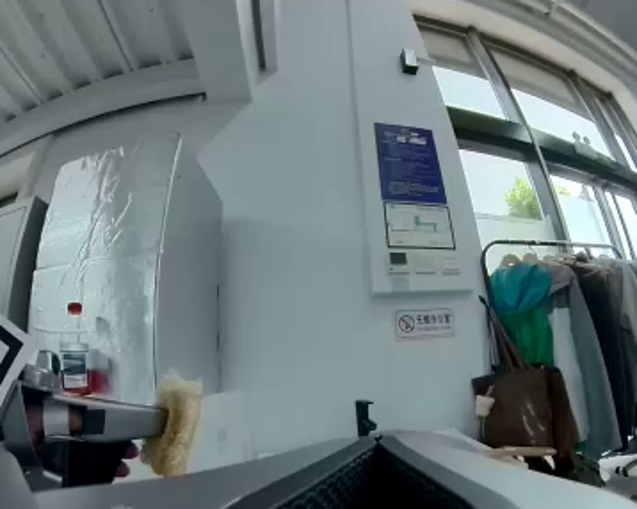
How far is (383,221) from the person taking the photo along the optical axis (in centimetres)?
106.4

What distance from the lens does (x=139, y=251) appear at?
0.595 metres

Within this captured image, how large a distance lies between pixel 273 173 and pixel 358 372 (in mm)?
884

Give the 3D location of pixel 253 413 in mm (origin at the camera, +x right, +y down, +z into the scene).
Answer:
(-248, 538, 841)

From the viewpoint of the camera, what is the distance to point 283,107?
1338mm

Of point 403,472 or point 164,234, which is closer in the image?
point 403,472

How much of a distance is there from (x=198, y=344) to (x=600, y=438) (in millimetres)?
1375

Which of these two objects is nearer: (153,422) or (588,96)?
(153,422)

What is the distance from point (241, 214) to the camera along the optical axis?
3.651 ft

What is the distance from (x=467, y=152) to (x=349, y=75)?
3.144ft

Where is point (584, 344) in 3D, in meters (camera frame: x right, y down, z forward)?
(0.897, 0.270, 0.600)

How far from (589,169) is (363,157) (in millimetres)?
2192

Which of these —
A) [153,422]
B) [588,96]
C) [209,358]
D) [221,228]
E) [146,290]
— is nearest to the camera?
[153,422]

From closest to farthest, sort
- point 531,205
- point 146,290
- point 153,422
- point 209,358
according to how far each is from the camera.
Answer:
point 153,422
point 146,290
point 209,358
point 531,205

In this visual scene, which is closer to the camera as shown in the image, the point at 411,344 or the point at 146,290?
the point at 146,290

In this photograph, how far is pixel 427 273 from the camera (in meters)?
0.977

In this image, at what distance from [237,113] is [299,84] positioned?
36.4 cm

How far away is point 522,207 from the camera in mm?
1570

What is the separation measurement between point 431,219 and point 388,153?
1.215 feet

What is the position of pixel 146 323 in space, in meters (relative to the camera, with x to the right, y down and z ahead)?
(-0.371, 0.129, 0.537)

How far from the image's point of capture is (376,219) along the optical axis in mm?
1069

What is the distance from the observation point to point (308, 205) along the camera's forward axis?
3.682 ft

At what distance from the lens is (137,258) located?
589 millimetres
